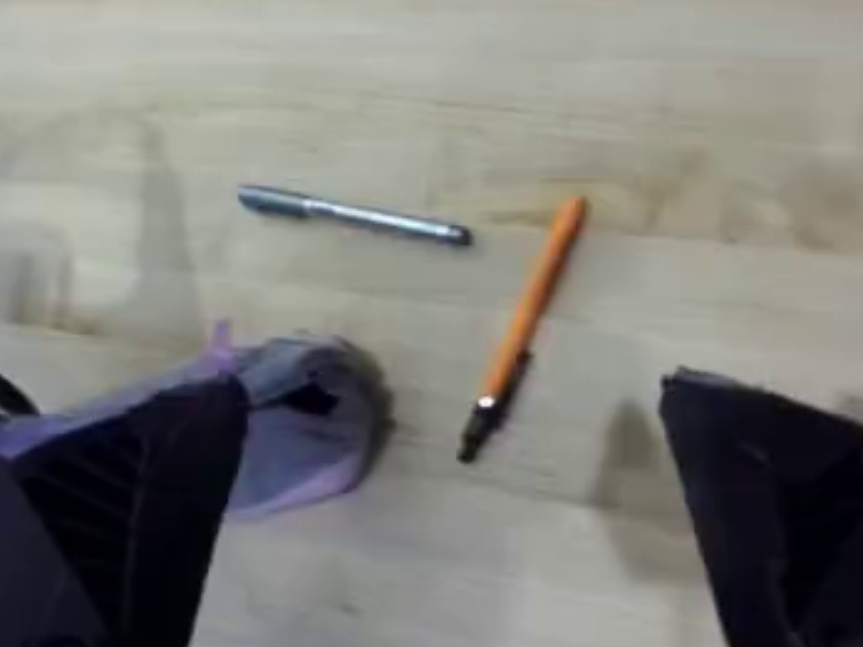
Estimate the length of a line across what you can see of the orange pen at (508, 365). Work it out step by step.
Actual size ≈ 14.6 cm
Edge pixels: (466, 463), (582, 197)
Size in pixels = sqrt((582 - 466)^2 + (463 - 197)^2) = 290 px
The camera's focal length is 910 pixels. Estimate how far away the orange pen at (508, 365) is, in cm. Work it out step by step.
Depth = focal length * actual size / size in pixels = 910 * 14.6 / 290 = 45.8 cm
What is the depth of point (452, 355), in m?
0.474
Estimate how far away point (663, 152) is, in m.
0.449
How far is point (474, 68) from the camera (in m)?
0.492
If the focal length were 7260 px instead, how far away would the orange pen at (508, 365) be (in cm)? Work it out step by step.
Depth = focal length * actual size / size in pixels = 7260 * 14.6 / 290 = 365.5 cm
